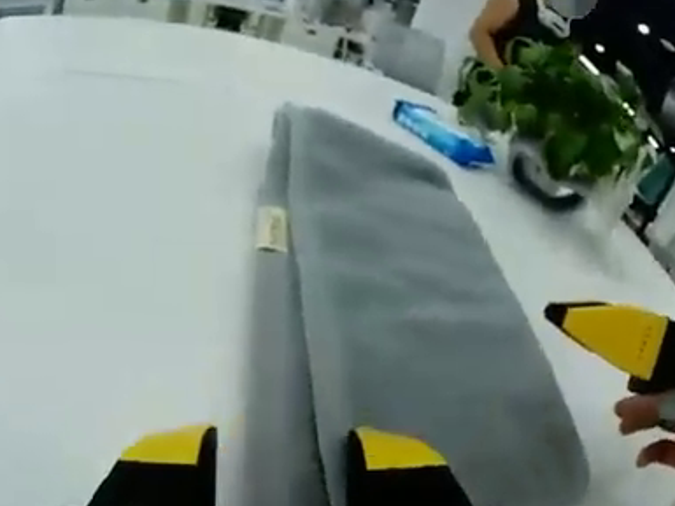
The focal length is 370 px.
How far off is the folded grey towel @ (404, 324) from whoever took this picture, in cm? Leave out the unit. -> 18.5
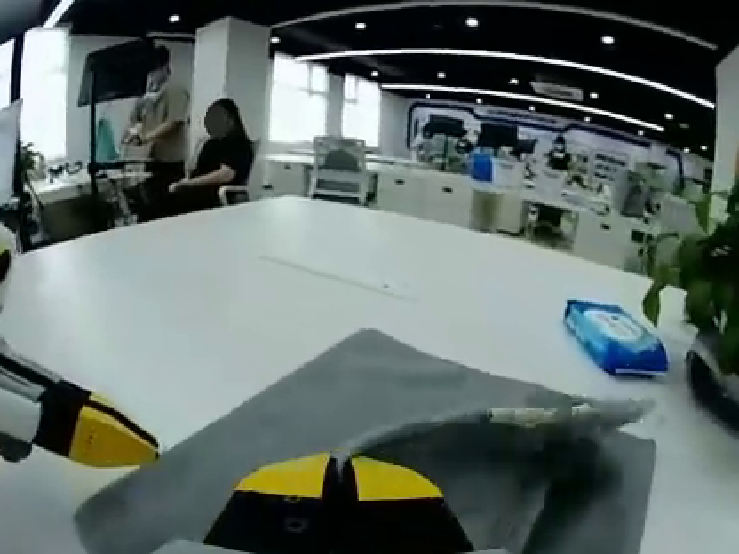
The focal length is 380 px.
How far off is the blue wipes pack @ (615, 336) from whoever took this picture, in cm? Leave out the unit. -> 40.8
